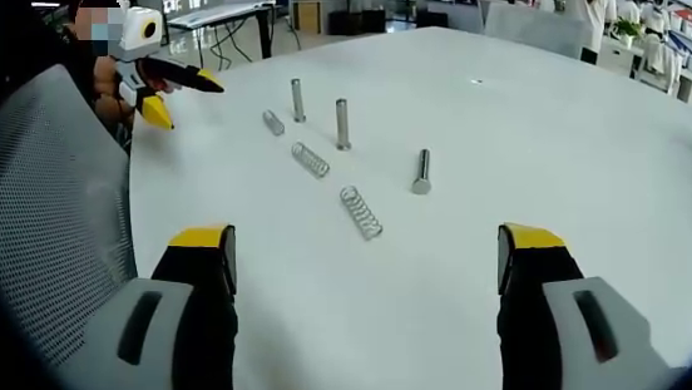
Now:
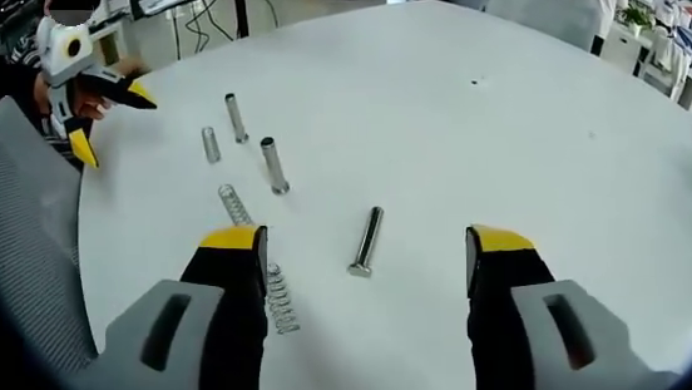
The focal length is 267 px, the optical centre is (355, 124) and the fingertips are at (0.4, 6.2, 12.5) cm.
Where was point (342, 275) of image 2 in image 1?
[407, 192]
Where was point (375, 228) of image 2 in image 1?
[426, 162]
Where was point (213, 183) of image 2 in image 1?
[283, 146]
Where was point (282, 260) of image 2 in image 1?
[357, 185]
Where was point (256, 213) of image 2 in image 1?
[328, 160]
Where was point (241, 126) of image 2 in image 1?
[301, 108]
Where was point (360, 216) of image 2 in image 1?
[412, 157]
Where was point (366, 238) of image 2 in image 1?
[421, 166]
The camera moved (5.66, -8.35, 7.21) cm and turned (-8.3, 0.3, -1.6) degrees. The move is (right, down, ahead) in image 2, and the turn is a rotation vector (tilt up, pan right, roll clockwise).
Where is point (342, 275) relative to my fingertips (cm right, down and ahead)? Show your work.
In image 1: (407, 192)
Lens distortion: too large to triangulate
Estimated depth ≈ 17.4 cm
Right of the camera ≈ -0.9 cm
Down from the camera ≈ 11.1 cm
Offset = (right, down, depth) - fingertips = (-0.9, 11.1, 17.4) - (0.4, 6.2, 12.5) = (-1.3, 4.9, 4.9) cm
If I closed now, would that point be between the fingertips? no
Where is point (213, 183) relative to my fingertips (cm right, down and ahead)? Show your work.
In image 1: (283, 146)
Lens distortion: too large to triangulate
Estimated depth ≈ 24.6 cm
Right of the camera ≈ -14.8 cm
Down from the camera ≈ 6.2 cm
Offset = (right, down, depth) - fingertips = (-14.8, 6.2, 24.6) - (0.4, 6.2, 12.5) = (-15.2, 0.0, 12.1) cm
If I closed now, would that point be between the fingertips? no
